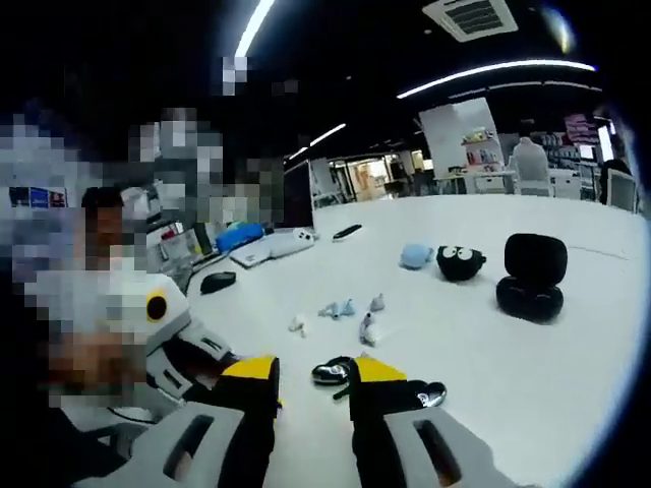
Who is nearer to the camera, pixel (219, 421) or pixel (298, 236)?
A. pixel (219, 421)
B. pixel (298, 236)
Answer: A.
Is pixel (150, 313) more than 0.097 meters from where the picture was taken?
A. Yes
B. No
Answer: A.
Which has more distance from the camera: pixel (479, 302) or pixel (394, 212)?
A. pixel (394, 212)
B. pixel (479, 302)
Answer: A.
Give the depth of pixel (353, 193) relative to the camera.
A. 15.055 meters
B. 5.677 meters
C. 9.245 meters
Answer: B.
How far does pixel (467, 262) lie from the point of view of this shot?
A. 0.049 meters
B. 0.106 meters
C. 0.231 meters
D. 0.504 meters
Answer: C.
